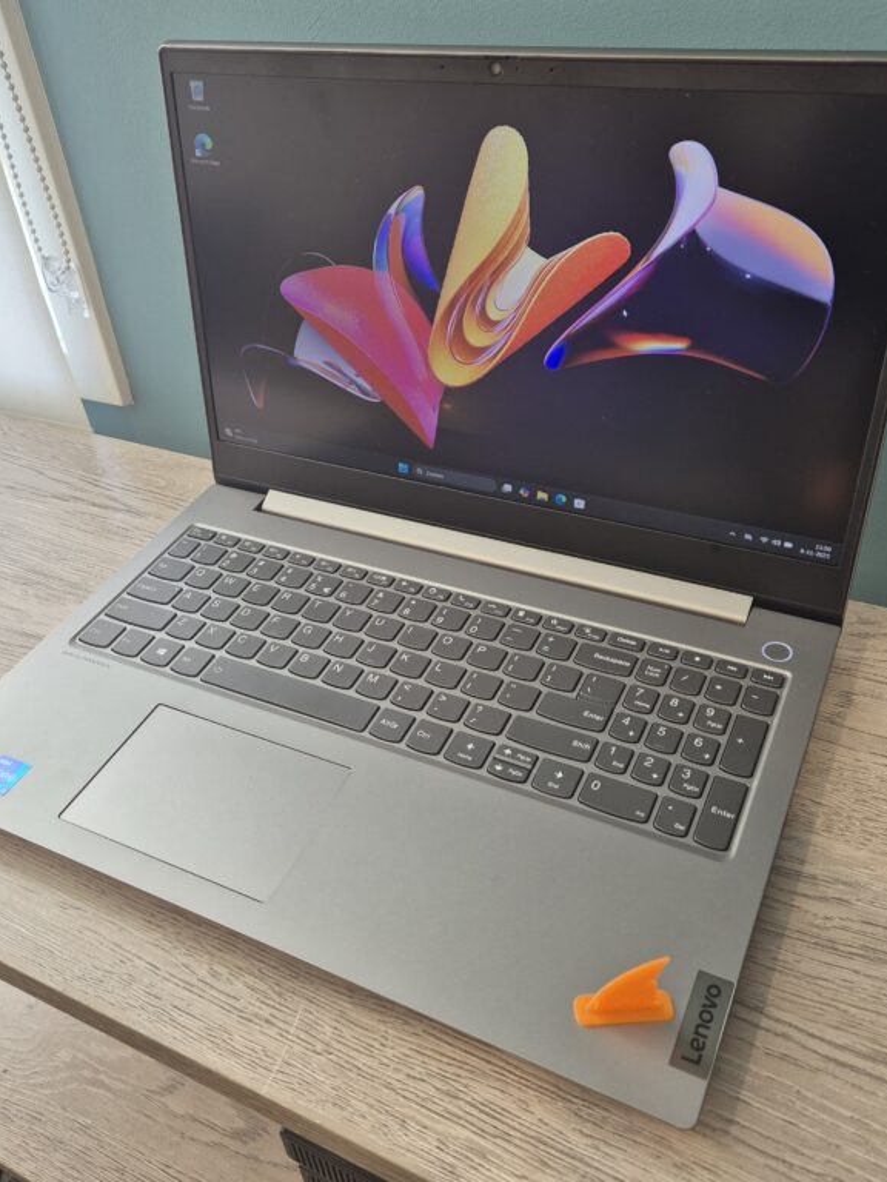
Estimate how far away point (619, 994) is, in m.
0.337
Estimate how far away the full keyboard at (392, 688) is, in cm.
49.3
